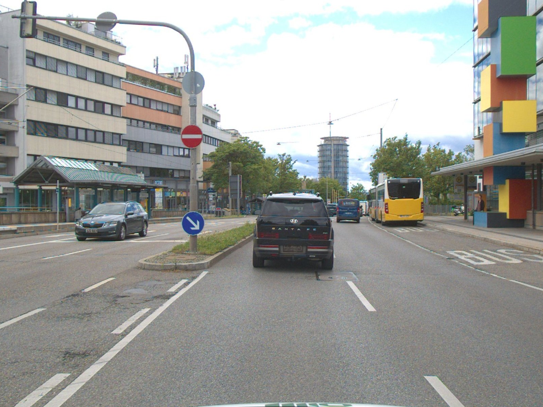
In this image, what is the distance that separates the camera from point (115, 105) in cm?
7699

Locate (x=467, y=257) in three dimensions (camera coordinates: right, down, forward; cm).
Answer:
(583, 153, 1618)

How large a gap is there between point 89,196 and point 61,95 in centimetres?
2769

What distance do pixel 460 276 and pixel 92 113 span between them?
6803 cm

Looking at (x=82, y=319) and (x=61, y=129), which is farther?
(x=61, y=129)

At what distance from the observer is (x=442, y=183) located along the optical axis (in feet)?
210

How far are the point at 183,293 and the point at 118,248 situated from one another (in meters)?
9.34

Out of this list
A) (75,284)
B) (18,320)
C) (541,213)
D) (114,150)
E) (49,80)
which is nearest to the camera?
(18,320)

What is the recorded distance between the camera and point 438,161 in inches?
2550

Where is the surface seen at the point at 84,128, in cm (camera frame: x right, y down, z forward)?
(-2424, -931, 7128)

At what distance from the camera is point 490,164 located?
95.3 ft

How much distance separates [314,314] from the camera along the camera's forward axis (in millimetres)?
7571

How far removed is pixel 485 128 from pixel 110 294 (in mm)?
26976

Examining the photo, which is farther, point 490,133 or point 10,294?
point 490,133

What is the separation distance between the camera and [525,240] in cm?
1970

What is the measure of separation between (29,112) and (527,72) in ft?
178

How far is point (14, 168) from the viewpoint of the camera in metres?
63.5

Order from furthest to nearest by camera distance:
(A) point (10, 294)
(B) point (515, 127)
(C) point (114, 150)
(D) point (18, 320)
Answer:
(C) point (114, 150) > (B) point (515, 127) > (A) point (10, 294) > (D) point (18, 320)

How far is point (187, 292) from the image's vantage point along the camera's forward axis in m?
9.21

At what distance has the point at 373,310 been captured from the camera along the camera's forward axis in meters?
7.92

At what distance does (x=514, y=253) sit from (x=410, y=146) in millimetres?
38430

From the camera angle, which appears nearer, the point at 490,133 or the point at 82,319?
the point at 82,319

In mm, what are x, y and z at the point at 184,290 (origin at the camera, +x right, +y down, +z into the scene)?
(-1505, 1431, 9461)
